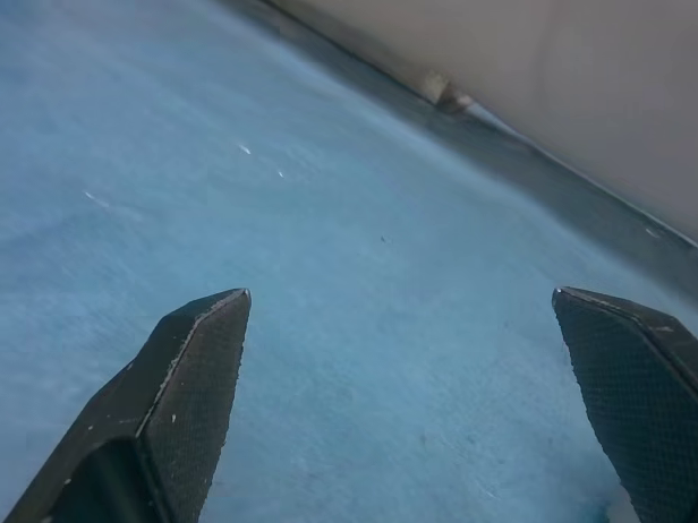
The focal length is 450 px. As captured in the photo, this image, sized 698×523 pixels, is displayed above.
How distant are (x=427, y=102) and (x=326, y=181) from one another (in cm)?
31.3

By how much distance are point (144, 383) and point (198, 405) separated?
0.012 meters

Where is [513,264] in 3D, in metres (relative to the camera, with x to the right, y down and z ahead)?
(0.126, 0.002, 0.338)

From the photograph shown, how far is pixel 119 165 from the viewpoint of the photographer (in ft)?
0.766

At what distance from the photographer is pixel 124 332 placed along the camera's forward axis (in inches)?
6.17

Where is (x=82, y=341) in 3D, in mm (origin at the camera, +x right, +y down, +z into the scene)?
(-89, 27, 148)

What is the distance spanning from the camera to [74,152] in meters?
0.227

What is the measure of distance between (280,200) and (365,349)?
11.5 centimetres

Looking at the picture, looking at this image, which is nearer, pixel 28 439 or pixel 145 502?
pixel 145 502

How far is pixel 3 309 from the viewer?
145 millimetres

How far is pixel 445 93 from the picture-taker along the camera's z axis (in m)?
0.576

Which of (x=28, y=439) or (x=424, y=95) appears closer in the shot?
(x=28, y=439)

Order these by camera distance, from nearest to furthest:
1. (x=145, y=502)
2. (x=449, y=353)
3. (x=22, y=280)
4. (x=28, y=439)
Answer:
(x=145, y=502)
(x=28, y=439)
(x=22, y=280)
(x=449, y=353)

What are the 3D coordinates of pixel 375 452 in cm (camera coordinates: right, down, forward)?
(1.0, 6.9, 16.0)

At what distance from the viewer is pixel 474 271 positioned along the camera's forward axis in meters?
0.301

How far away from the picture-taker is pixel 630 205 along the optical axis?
549 mm

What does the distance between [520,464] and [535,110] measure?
48.1 cm

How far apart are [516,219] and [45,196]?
0.359 metres

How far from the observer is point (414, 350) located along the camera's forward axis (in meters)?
0.213

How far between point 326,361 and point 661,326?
0.132 metres

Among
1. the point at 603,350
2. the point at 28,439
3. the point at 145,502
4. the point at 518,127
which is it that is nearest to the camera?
the point at 145,502

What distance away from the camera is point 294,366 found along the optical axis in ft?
0.578
